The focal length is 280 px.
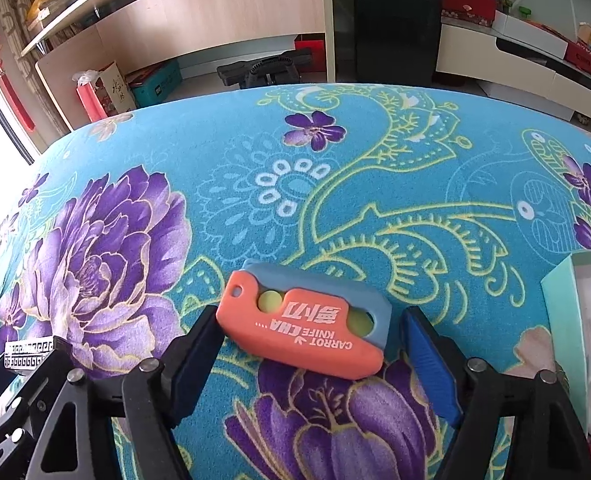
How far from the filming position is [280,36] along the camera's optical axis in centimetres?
108.1

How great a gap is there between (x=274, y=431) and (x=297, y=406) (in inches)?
0.61

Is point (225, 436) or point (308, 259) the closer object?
point (225, 436)

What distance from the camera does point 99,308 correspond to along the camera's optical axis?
136 millimetres

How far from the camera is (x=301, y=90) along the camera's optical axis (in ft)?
0.711

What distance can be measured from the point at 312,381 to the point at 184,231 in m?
0.110

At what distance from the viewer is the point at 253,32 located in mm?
968

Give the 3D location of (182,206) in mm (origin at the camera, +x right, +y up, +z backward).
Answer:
(-73, 21, -166)

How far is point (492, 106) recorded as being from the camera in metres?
0.188

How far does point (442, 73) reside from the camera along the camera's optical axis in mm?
937

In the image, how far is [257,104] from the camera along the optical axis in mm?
213

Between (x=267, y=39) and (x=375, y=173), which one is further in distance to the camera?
(x=267, y=39)

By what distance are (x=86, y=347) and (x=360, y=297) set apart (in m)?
0.162

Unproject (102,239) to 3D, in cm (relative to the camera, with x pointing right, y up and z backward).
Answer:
(-14.1, 0.0, -16.4)

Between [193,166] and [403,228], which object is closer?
[403,228]

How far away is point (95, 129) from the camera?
265 millimetres

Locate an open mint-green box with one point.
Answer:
(562, 310)

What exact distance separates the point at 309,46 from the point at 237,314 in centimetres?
127.2
